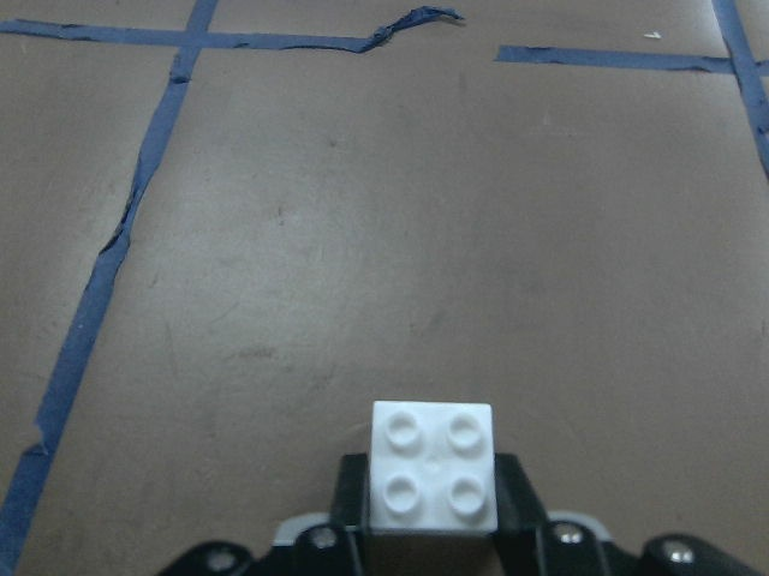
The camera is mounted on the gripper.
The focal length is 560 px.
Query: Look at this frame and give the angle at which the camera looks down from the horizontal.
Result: About 62°
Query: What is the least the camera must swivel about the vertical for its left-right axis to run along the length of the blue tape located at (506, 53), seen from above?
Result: About 5°
